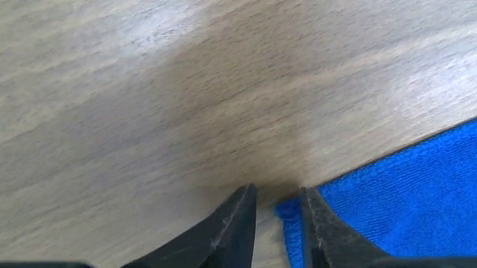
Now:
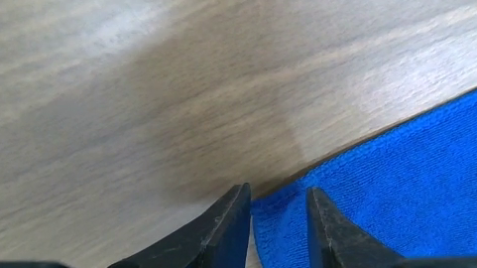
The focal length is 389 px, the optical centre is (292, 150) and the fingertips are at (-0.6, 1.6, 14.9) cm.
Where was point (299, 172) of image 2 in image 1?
[334, 178]
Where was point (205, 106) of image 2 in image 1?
[241, 109]
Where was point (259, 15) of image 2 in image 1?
[300, 14]
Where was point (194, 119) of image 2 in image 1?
[230, 121]
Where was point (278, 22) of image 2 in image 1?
[320, 21]
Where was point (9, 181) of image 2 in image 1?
[44, 179]
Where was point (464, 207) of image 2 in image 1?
out of view
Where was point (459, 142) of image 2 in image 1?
out of view
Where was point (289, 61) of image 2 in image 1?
[329, 62]
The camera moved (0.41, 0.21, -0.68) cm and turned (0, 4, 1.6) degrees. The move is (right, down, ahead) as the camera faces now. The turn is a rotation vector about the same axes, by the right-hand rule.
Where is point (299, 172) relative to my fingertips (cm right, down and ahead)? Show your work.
In image 1: (334, 178)
Lens distortion: small
Corrected for the turn = (334, 178) rotated by (0, -4, -1.6) degrees = (307, 177)
Shift in x = 307 - 299 = 8 px, too small to triangulate
Estimated depth ≈ 16.2 cm
Right of the camera = (x - centre x) · depth / focal length = (299 - 292) · 16.2 / 389 = 0.3 cm
Down from the camera = (y - centre y) · depth / focal length = (172 - 150) · 16.2 / 389 = 0.9 cm
From the fingertips = (right, down, depth) - fingertips = (0.3, 0.9, 16.2) - (-0.6, 1.6, 14.9) = (0.9, -0.7, 1.3) cm
Would the fingertips close on that exact spot? maybe
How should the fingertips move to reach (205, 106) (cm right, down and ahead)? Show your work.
In image 1: (241, 109)
Lens distortion: small
Corrected for the turn = (241, 109) rotated by (0, -4, -1.6) degrees = (212, 110)
Shift in x = 212 - 205 = 7 px, too small to triangulate
Estimated depth ≈ 14.4 cm
Right of the camera = (x - centre x) · depth / focal length = (205 - 292) · 14.4 / 389 = -3.2 cm
Down from the camera = (y - centre y) · depth / focal length = (106 - 150) · 14.4 / 389 = -1.6 cm
From the fingertips = (right, down, depth) - fingertips = (-3.2, -1.6, 14.4) - (-0.6, 1.6, 14.9) = (-2.6, -3.2, -0.5) cm
Would the fingertips close on that exact spot? no
